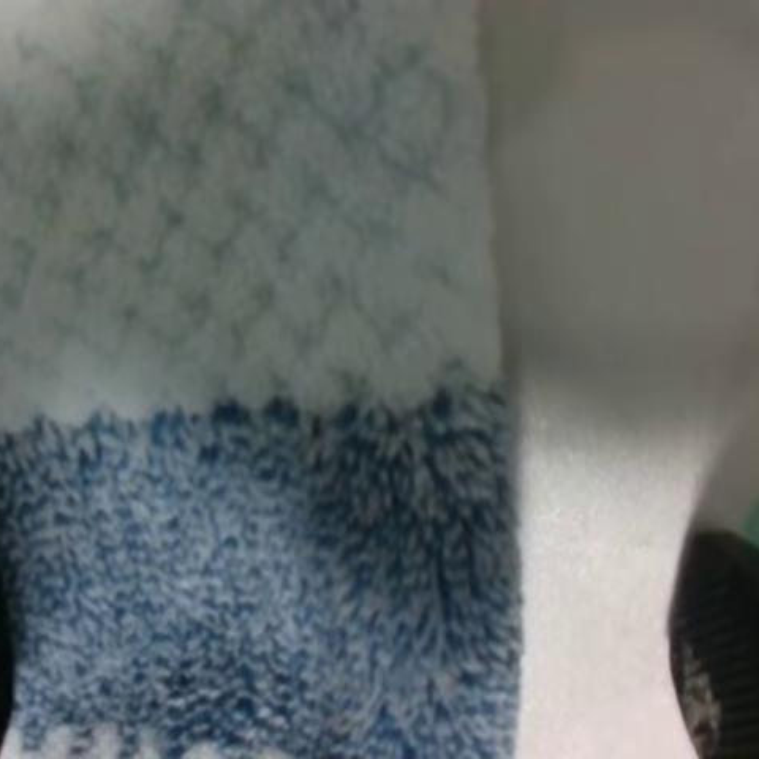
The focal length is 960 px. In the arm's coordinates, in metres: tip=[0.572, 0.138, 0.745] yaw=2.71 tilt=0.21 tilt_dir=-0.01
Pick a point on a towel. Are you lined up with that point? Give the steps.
Towel: pixel (144, 312)
Spot straight below the gripper: (327, 619)
Offset right in the image ≈ -0.021 m
Offset up in the image ≈ 0.041 m
Image right, in the arm's axes = (cos(yaw), sin(yaw)) = (cos(2.71), sin(2.71)) = (-0.908, 0.418)
Image up, in the arm's axes = (-sin(yaw), cos(yaw)) = (-0.418, -0.908)
Move = offset right × image right + offset up × image up = -0.021 × (-0.908, 0.418) + 0.041 × (-0.418, -0.908) = (0.002, -0.046) m
Goal = tip + move = (0.572, 0.138) + (0.002, -0.046) = (0.574, 0.092) m
Distance to move = √(0.002² + (-0.046)²) = 0.046 m
Lined up (within 0.02 m)? 0.046 ≥ 0.02, so no
